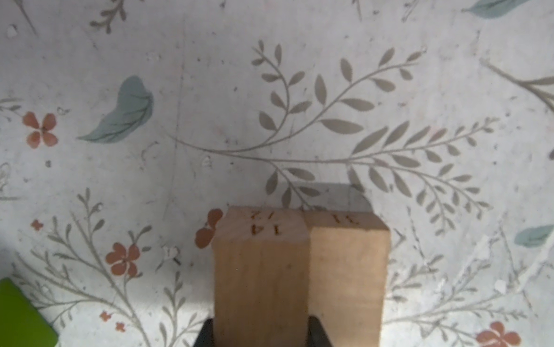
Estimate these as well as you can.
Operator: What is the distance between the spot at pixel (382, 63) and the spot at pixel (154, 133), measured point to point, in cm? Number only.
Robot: 7.6
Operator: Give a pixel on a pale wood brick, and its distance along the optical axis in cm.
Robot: (262, 293), 8.2 centimetres
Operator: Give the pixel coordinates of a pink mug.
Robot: not in view
